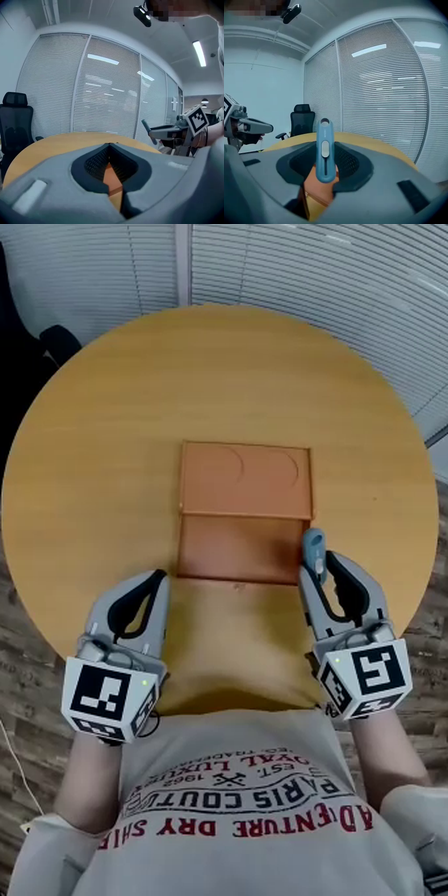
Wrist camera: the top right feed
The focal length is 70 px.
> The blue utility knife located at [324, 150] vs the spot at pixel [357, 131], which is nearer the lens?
the blue utility knife located at [324, 150]
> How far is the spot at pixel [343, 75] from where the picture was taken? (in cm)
92.1 centimeters
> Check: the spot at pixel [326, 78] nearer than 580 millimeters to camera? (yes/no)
no
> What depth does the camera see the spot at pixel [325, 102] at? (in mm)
1178 millimeters
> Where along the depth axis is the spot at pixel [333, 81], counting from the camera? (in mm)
1037 millimeters
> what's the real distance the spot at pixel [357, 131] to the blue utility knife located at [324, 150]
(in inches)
33.7 inches
